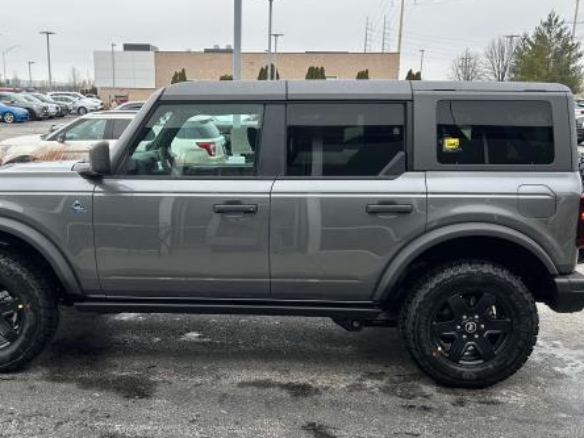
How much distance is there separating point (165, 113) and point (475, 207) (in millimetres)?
2024

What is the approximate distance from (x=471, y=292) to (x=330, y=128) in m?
1.35

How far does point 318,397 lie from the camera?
4.10 metres

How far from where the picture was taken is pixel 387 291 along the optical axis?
418 cm

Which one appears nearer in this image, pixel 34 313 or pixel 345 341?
pixel 34 313

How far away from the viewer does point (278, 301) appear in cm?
426

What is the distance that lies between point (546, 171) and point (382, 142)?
100 cm

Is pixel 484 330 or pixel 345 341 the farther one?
pixel 345 341

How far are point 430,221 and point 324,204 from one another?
65 cm

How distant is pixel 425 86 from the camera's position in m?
4.26

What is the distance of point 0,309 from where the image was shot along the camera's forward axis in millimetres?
4243

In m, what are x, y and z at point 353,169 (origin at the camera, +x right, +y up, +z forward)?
(0.38, 0.31, 4.17)

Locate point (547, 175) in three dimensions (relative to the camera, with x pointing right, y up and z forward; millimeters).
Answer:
(1545, 258, 4145)

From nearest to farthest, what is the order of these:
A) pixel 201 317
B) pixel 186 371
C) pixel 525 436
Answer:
pixel 525 436
pixel 186 371
pixel 201 317

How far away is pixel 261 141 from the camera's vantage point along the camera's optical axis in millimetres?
4196

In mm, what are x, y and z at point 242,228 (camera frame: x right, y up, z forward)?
(-308, -58, 4089)

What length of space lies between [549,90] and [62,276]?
3274mm

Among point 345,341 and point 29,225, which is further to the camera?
point 345,341

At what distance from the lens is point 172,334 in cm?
518

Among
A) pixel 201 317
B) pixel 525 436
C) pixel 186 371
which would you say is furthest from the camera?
pixel 201 317

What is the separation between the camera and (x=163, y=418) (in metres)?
3.72

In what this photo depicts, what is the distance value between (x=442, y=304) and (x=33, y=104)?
41.6 meters

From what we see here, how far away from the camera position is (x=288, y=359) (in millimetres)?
4735
